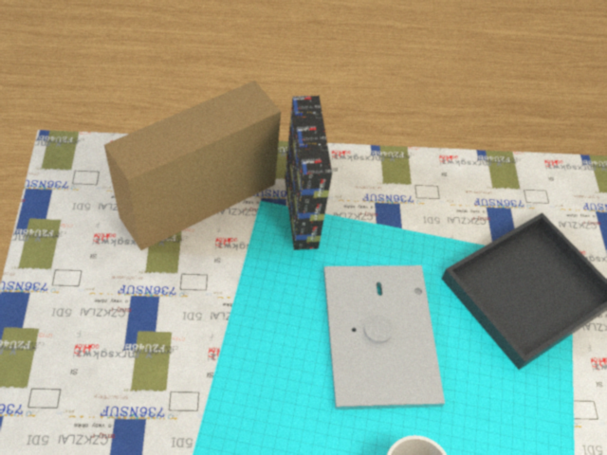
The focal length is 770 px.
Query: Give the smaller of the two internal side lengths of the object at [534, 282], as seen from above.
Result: 147 mm.
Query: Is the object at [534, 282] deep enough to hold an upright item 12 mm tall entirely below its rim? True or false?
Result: True.
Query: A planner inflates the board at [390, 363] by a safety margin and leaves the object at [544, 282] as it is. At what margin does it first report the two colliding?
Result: 28 mm.
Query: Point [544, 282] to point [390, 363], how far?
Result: 263 mm.
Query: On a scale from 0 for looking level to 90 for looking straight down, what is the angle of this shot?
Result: 56 deg.
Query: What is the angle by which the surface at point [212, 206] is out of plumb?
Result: 0 deg.
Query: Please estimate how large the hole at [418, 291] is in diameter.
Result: 11 mm.
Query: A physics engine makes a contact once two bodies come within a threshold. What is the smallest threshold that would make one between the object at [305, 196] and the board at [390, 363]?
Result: 36 mm.
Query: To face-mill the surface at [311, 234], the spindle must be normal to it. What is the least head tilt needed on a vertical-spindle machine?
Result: 90 deg.
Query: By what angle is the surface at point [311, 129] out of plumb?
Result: 90 deg.
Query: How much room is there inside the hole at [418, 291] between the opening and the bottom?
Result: 6 mm.
